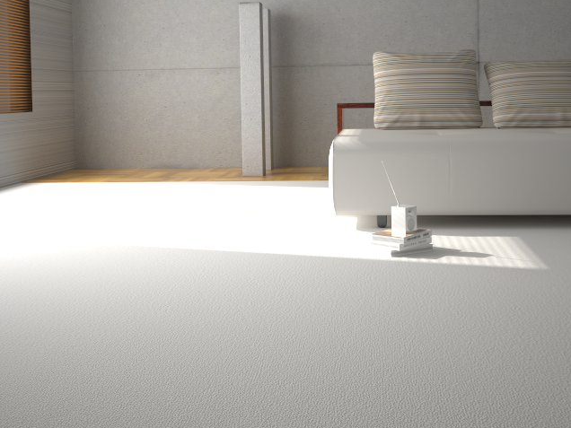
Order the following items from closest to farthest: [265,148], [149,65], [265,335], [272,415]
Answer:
[272,415], [265,335], [265,148], [149,65]

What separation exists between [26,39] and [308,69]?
295 centimetres

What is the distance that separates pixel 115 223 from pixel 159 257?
117 cm

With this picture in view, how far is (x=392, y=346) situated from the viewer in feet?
8.39

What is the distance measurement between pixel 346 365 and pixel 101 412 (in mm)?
715

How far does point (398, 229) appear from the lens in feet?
13.0

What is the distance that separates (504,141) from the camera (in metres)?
4.50

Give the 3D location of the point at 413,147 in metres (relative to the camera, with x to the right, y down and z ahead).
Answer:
(0.74, -0.38, 4.54)

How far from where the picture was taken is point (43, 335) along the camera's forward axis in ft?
9.09

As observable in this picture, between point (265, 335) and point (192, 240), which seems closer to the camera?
point (265, 335)

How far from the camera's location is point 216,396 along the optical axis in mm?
2193

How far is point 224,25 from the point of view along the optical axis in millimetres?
8496

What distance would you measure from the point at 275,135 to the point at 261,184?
1.69 m

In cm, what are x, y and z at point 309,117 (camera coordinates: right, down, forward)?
(26, -104, 854)

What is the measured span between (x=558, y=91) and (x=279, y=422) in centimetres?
431

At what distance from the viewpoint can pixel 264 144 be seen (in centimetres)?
782

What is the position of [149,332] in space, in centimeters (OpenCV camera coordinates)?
(-46, 40, 277)

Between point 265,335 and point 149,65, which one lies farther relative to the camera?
point 149,65

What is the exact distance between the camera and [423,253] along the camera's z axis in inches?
156

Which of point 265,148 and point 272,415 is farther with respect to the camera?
point 265,148

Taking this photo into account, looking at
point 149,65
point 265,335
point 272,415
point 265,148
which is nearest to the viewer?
point 272,415

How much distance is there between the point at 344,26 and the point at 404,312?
19.4ft

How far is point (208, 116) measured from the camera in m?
8.67
